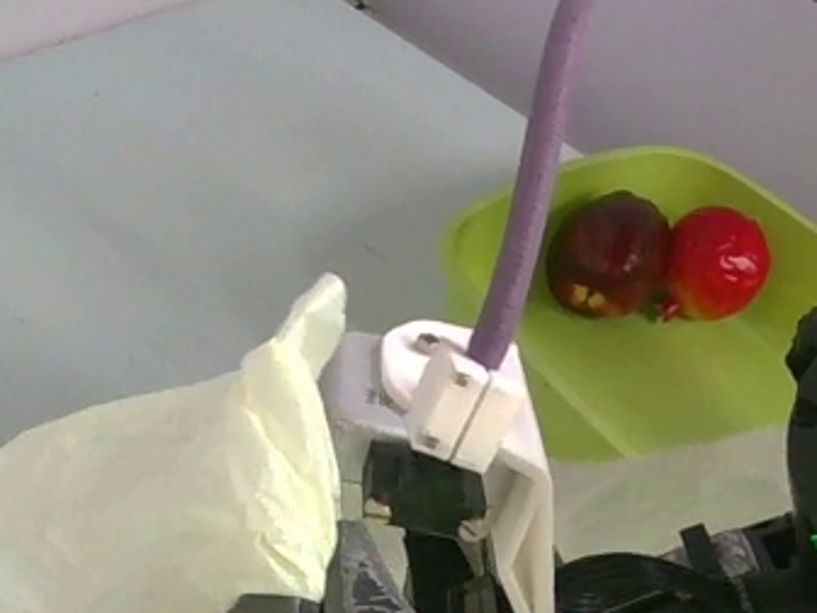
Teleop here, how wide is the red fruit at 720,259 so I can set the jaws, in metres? approx. 0.069 m
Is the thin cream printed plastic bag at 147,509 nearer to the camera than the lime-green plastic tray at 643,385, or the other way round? the thin cream printed plastic bag
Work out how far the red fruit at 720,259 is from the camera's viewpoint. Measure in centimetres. approx. 68.7 cm
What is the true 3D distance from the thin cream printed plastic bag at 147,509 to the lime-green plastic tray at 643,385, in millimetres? approx. 570 mm
